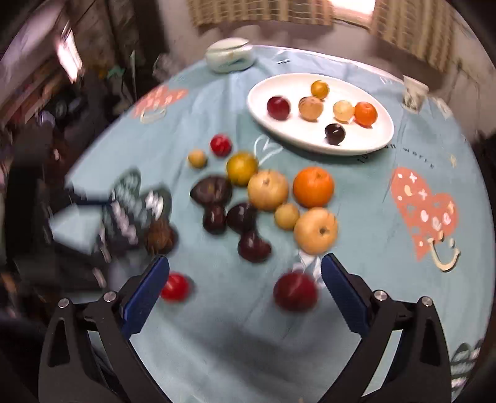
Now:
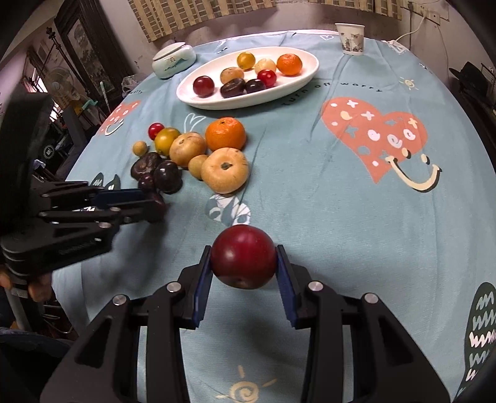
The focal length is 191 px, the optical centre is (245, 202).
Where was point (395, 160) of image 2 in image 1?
[434, 241]
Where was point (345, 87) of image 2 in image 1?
[407, 155]
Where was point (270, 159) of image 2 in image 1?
[349, 223]
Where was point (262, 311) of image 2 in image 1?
[326, 356]
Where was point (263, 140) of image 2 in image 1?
[342, 201]
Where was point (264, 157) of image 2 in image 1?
[343, 221]
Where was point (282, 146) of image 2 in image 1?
[360, 212]
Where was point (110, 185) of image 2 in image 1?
[153, 192]
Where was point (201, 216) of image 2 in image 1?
[285, 270]
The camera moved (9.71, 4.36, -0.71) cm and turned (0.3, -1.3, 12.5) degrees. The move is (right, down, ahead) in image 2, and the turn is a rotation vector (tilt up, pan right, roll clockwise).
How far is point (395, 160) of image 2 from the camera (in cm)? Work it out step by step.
Same point in image 1: (434, 241)
Lens distortion: too large to triangulate
Depth: about 15.5 cm
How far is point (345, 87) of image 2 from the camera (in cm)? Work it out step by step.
Same point in image 1: (407, 155)
Lens distortion: too large to triangulate
Depth: about 22.7 cm
